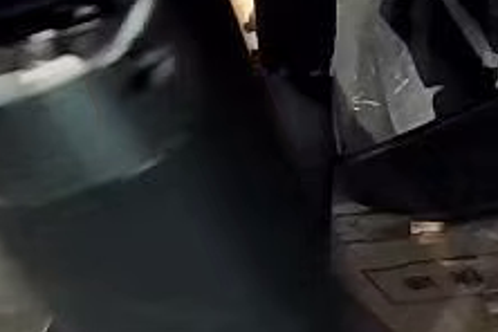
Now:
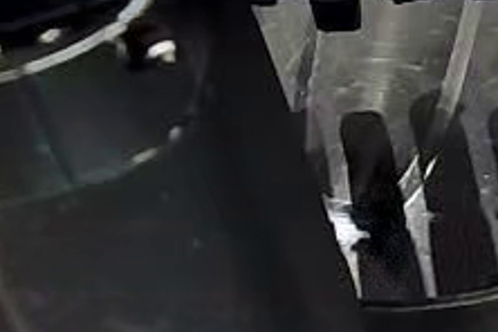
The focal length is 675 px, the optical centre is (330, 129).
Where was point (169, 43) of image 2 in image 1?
moved
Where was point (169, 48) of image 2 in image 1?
moved
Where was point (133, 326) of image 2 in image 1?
on the gripper
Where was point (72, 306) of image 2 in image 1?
on the gripper
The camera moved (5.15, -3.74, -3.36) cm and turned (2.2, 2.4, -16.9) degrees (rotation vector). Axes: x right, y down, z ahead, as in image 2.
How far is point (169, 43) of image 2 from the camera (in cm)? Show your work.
Same point in image 1: it moved, so can't triangulate
Estimated depth: about 5.8 cm
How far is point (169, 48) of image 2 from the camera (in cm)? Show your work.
Same point in image 1: it moved, so can't triangulate
Estimated depth: about 5.8 cm
